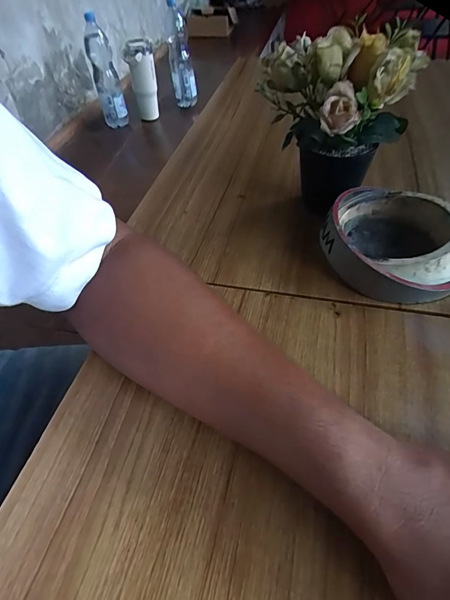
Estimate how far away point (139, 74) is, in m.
1.26
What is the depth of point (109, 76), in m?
1.22
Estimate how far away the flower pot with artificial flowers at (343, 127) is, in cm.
35.6
